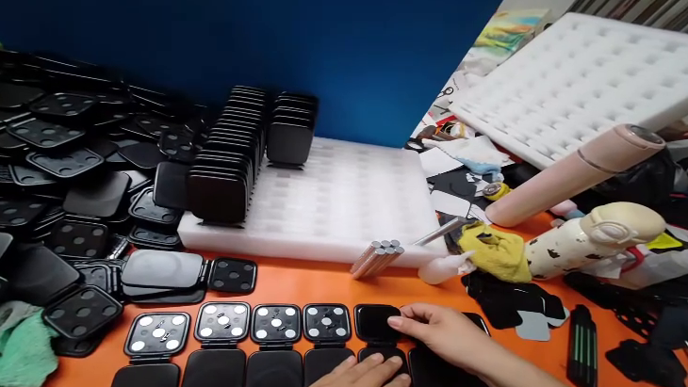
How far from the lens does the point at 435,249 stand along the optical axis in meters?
0.40

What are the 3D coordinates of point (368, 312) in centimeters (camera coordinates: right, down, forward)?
(3.2, 20.2, 35.7)

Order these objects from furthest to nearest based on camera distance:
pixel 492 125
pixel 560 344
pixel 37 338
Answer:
1. pixel 492 125
2. pixel 560 344
3. pixel 37 338

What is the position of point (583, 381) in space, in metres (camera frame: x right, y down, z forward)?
(0.298, 0.308, 0.341)

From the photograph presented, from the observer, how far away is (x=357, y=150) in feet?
1.79

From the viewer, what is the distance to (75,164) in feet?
1.09

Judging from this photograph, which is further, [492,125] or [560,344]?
[492,125]

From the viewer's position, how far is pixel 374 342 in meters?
0.32

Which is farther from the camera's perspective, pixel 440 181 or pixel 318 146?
pixel 440 181

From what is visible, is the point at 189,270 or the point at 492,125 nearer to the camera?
the point at 189,270

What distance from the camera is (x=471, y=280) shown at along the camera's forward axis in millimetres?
441

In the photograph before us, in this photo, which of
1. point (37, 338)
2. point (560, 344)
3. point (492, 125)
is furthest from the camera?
point (492, 125)

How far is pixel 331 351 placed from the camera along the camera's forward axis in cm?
30.4

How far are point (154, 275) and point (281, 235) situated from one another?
15.8cm

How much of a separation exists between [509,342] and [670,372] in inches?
9.77

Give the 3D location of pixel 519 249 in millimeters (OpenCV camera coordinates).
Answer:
(266, 116, 462)

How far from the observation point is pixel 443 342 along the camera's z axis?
0.28 meters

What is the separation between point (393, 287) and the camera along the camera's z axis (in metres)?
0.40

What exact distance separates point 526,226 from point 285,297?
0.49 meters

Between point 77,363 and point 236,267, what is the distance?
7.90 inches

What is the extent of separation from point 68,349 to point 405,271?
1.378ft

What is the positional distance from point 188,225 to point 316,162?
23.8 centimetres

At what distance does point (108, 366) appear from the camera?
0.800 ft
